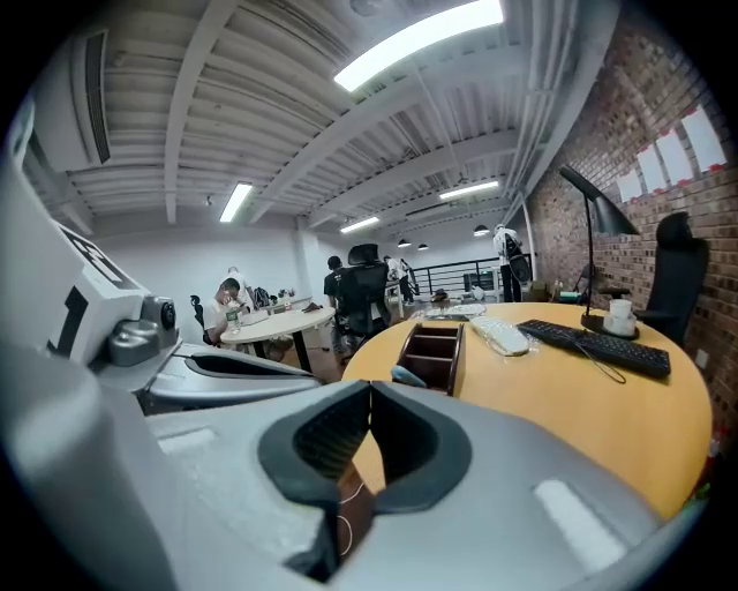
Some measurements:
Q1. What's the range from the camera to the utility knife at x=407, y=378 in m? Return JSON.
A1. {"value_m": 0.26}

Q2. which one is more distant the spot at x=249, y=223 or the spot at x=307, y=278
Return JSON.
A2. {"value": "spot at x=307, y=278"}

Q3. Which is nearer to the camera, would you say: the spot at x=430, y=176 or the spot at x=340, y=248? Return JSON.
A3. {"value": "spot at x=430, y=176"}

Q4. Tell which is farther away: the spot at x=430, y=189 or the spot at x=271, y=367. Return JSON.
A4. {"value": "spot at x=430, y=189"}

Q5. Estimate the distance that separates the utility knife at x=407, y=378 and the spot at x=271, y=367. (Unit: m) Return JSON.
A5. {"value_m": 0.21}

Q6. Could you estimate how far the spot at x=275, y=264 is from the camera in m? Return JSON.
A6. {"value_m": 4.03}

